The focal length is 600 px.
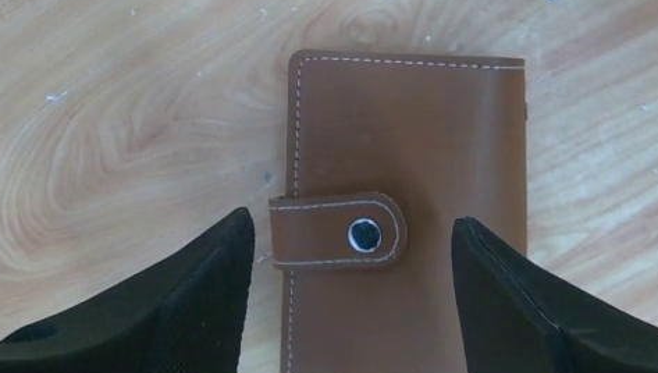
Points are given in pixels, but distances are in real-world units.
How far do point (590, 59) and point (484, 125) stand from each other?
49 mm

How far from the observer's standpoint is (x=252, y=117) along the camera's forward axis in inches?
7.74

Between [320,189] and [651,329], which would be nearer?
[651,329]

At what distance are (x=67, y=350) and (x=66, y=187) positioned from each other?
0.483ft

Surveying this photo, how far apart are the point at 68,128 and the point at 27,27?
3.5cm

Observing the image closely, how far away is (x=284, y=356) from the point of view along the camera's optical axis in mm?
188

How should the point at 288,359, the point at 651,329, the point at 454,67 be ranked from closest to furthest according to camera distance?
the point at 651,329 < the point at 454,67 < the point at 288,359

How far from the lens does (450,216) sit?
172mm

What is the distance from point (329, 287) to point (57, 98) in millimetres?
109

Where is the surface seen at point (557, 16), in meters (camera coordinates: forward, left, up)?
(0.184, -0.072, 0.054)

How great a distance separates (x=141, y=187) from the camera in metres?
0.203

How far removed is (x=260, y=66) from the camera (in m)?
0.194

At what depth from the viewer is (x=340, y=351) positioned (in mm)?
184

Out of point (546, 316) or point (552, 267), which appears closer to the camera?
point (546, 316)

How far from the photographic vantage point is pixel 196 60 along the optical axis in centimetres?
19.5

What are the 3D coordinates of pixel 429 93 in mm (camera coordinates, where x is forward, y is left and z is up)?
(167, -28, 26)

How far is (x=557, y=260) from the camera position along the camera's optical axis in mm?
197

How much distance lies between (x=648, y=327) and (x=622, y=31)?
13.2 cm

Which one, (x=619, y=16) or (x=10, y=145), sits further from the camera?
(x=10, y=145)

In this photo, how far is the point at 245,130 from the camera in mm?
197

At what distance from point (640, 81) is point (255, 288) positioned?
0.143 meters

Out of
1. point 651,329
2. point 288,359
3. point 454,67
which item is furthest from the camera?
point 288,359

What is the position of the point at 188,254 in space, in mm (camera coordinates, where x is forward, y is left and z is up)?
(119, 27, -13)
